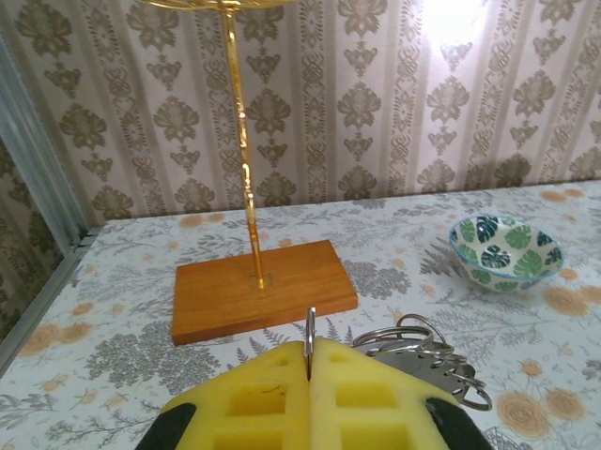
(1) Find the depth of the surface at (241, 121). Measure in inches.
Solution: ~14.0 inches
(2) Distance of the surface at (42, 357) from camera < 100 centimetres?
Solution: Yes
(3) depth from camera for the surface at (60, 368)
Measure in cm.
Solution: ~38.3 centimetres
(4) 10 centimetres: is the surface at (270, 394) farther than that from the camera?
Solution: No
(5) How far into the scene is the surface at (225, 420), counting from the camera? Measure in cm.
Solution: ~6.0 centimetres
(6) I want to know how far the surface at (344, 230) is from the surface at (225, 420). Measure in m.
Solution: ~0.514 metres
